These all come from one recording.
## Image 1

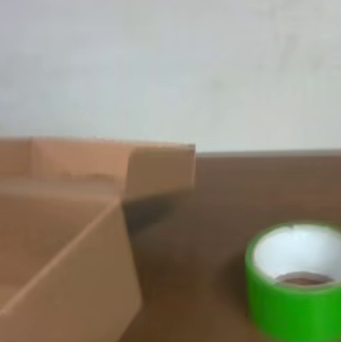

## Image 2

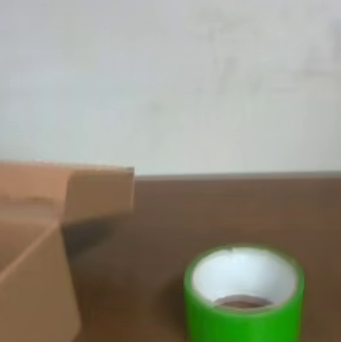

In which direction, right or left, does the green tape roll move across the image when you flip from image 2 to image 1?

Right.

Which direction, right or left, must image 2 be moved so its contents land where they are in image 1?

Right.

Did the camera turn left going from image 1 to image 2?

No.

